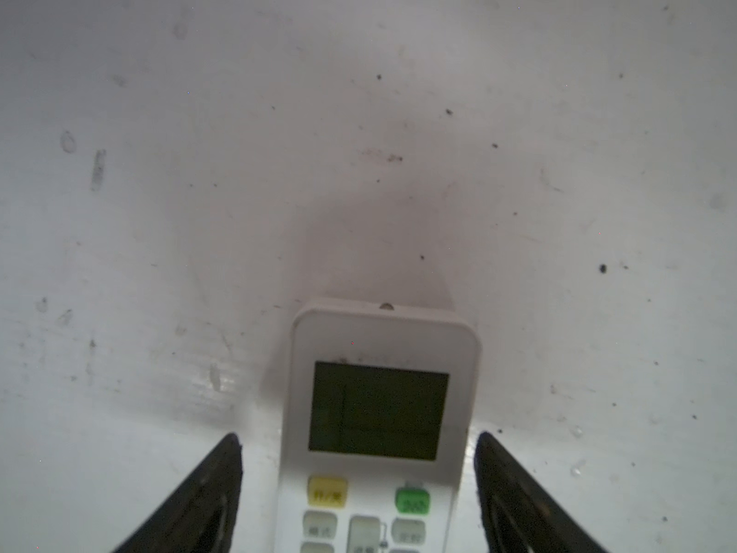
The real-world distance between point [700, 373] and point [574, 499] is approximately 58 millimetres.
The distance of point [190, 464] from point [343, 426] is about 63 millimetres.
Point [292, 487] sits 91 millimetres from the camera.
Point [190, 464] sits 107 millimetres from the camera.
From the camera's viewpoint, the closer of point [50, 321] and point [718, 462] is point [50, 321].
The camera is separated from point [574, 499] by 116 millimetres.
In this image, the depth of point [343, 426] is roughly 87 millimetres.
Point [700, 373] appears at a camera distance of 109 millimetres.
